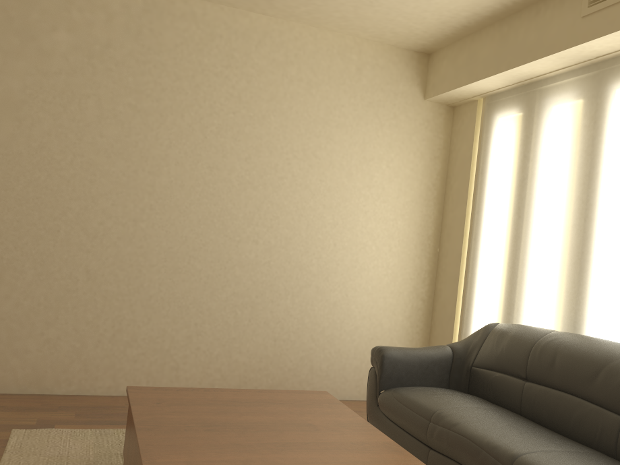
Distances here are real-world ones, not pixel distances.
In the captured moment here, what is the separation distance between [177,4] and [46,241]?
1983 millimetres

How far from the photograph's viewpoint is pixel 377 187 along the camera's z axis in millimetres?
5040

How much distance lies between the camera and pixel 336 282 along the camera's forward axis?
4.93 metres

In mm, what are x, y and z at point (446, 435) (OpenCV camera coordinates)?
(691, 1029, 3046)

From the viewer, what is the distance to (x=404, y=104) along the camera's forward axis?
5.10 m

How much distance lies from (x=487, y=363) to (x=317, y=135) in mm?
2204

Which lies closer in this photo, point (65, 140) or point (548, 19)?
point (548, 19)

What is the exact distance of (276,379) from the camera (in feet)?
15.7

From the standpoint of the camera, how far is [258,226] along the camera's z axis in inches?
185

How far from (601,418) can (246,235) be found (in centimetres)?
273

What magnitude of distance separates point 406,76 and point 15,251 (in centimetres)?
337

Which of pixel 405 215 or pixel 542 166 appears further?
pixel 405 215

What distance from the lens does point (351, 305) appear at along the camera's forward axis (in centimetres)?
498

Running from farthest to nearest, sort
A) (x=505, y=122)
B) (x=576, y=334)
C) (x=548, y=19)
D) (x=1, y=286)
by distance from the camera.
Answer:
1. (x=505, y=122)
2. (x=1, y=286)
3. (x=548, y=19)
4. (x=576, y=334)

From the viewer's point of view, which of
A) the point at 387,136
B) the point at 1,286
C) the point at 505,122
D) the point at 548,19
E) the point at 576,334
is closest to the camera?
the point at 576,334

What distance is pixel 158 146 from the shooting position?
174 inches

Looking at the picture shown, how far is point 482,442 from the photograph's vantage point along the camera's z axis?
2.82 metres

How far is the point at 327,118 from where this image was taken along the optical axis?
4.87 metres

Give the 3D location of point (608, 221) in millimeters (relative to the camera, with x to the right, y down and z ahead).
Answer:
(1761, -66, 3548)

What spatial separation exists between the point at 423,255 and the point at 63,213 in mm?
2930

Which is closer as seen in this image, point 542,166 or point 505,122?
point 542,166

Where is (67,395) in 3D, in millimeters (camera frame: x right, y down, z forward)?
(-1724, 1155, 4225)

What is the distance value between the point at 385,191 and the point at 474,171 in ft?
2.44
